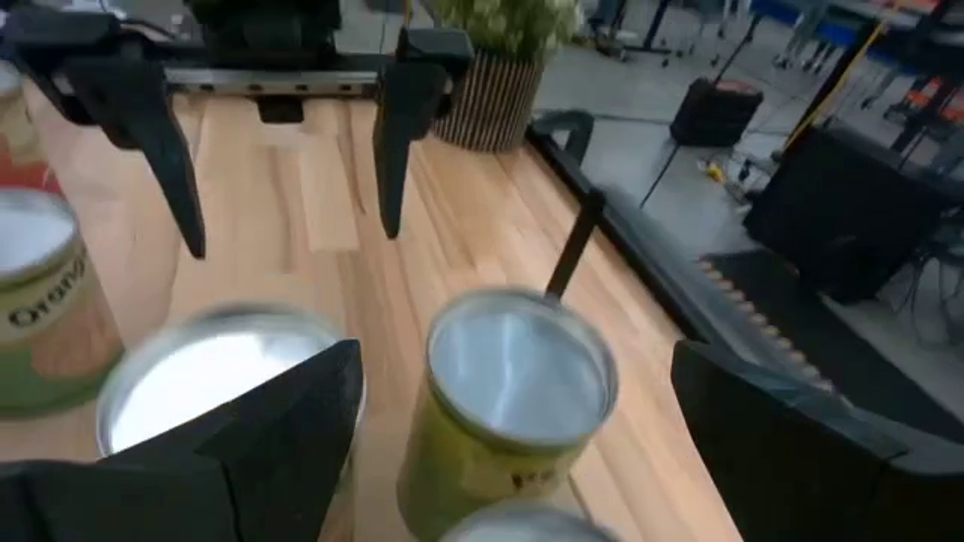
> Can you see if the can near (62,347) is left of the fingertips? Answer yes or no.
Yes
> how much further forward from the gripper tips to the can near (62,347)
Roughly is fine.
12 cm
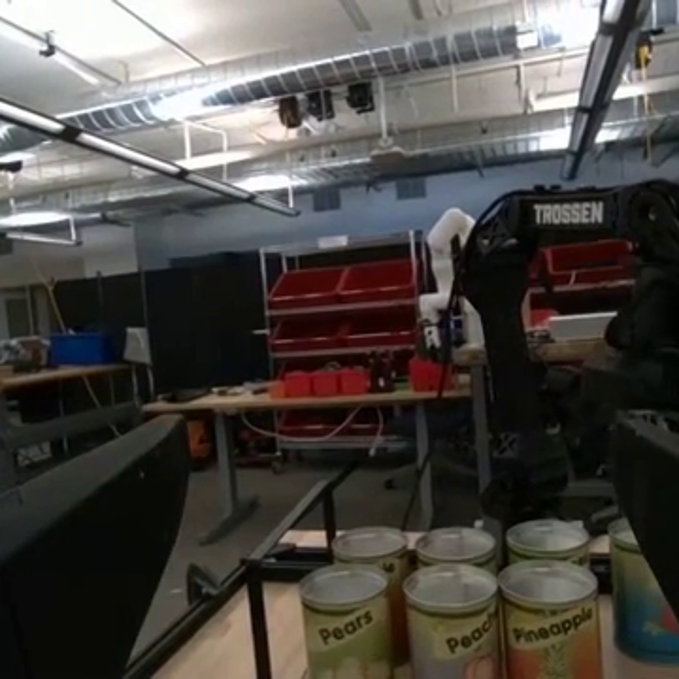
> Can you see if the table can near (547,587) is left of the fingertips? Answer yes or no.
No
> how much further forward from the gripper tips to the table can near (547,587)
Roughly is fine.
24 cm
